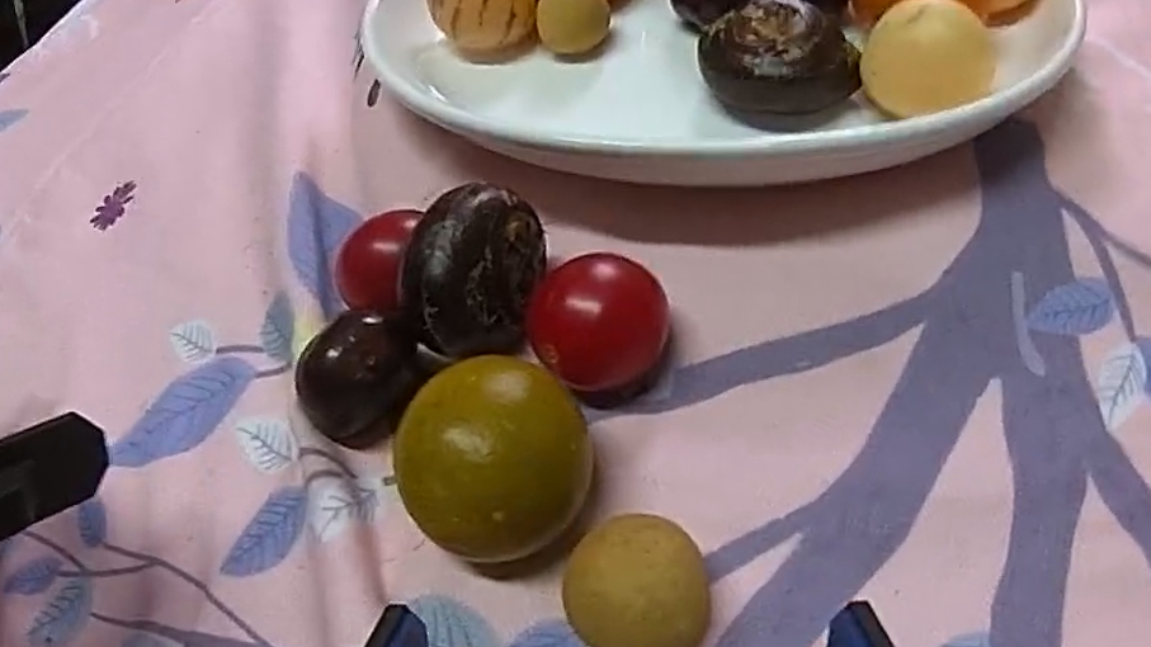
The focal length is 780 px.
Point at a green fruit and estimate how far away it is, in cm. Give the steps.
Position in the image: (493, 459)
Edge pixels: (446, 366), (539, 552)
Apparent size = √((539 − 446)² + (552 − 366)²) = 208 px
Actual size ≈ 3.9 cm
Depth = focal length × actual size / apparent size = 780 × 3.9 / 208 = 14.6 cm
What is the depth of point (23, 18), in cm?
114.6
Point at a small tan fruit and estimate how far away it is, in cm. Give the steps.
Position in the image: (635, 593)
Edge pixels: (570, 553), (708, 629)
Apparent size = √((708 − 570)² + (629 − 553)²) = 158 px
Actual size ≈ 2.7 cm
Depth = focal length × actual size / apparent size = 780 × 2.7 / 158 = 13.3 cm
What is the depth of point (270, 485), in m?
0.174
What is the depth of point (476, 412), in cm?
13.9
